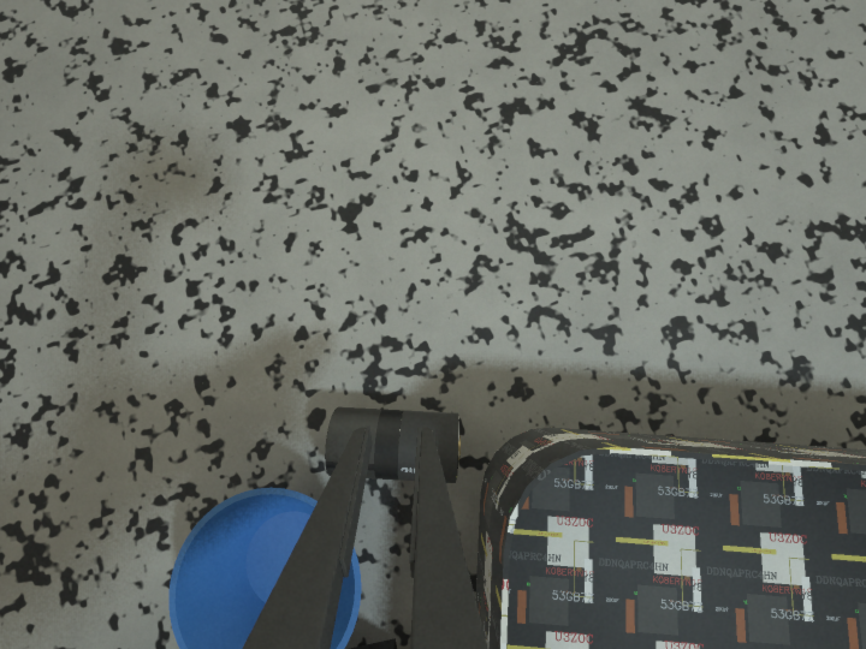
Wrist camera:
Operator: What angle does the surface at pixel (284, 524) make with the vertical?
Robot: about 90°
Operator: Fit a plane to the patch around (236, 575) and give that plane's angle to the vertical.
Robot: about 29°
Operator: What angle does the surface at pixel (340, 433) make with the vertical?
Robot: about 70°
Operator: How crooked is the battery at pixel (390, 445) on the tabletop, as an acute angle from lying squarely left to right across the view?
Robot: about 3°
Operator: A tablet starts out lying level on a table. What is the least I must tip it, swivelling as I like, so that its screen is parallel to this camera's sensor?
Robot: about 10°
